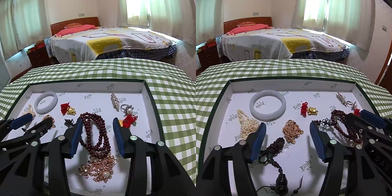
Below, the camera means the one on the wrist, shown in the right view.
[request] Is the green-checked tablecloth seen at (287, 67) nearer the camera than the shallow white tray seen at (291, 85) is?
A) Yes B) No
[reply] B
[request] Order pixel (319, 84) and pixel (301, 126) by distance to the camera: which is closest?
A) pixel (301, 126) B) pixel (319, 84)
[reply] A
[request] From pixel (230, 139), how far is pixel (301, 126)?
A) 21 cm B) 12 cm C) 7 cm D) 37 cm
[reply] B
